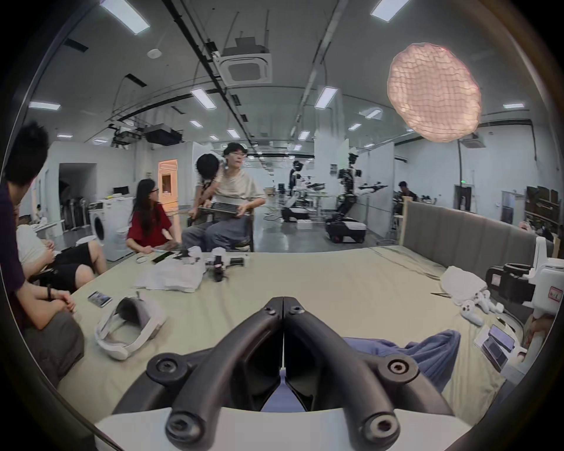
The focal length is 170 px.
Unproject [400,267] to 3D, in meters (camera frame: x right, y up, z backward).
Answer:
(0.666, -0.232, -0.770)

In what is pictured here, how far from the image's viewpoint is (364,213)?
139.47 inches

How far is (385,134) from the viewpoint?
621.9cm

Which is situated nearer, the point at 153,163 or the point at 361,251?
the point at 361,251

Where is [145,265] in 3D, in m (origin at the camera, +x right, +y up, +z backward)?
(-0.792, -0.229, -0.731)

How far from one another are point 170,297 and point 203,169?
1.123 metres

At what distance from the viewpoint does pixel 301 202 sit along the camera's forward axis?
4520mm

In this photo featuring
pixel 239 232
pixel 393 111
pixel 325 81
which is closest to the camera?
pixel 239 232

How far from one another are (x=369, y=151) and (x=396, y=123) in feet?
16.767

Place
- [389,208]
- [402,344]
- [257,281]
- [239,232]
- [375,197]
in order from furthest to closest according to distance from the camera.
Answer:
1. [375,197]
2. [389,208]
3. [239,232]
4. [257,281]
5. [402,344]

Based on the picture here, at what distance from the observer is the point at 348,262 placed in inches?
34.94

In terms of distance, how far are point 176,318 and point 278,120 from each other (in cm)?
794.5

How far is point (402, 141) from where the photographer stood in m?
5.970

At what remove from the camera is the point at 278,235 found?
320.1 centimetres

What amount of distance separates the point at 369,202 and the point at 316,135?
3.712 meters

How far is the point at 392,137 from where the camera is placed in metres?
6.255

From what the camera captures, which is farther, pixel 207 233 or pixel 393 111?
pixel 393 111

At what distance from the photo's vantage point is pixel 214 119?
19.052 feet

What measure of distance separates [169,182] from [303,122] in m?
6.286

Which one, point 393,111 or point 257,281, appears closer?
point 257,281

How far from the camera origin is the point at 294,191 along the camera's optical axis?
421.1cm

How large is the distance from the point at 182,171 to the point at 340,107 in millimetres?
6853

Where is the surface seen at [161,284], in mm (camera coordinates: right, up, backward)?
(-518, -252, -559)
